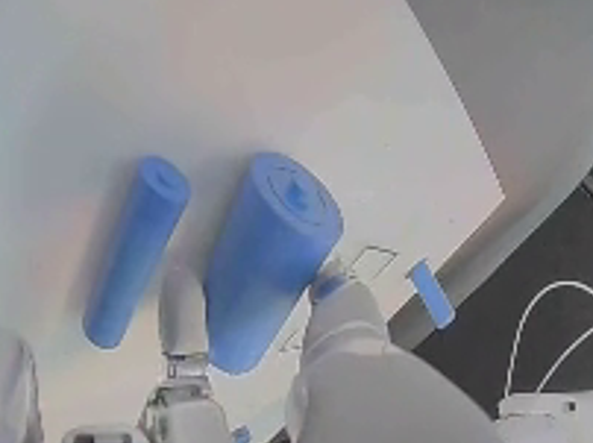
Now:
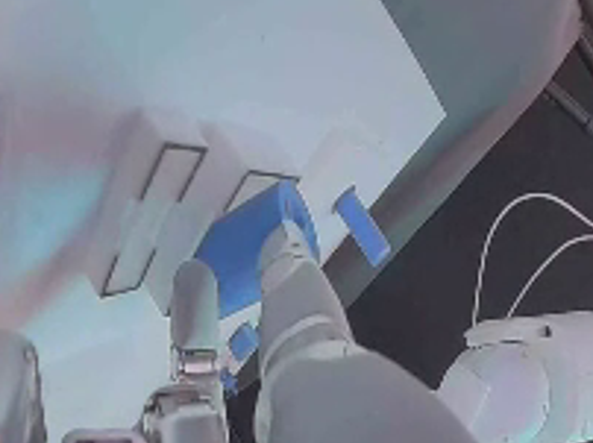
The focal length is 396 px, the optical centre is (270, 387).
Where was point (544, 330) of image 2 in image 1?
[569, 405]
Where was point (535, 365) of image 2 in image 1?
[559, 436]
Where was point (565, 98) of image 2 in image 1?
out of view
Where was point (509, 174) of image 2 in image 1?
[547, 262]
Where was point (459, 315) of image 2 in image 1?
[495, 390]
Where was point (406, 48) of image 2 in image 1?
[474, 161]
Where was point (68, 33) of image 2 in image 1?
[277, 138]
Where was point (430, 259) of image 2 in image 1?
[468, 335]
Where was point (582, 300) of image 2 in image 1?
out of view
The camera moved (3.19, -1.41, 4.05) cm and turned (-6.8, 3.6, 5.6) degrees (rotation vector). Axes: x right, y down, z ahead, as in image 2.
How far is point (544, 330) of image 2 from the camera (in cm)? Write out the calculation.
In image 1: (569, 405)
Lens distortion: too large to triangulate
Estimated depth ≈ 33.4 cm
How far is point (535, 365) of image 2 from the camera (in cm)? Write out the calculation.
In image 1: (559, 436)
Lens distortion: too large to triangulate
Estimated depth ≈ 31.4 cm
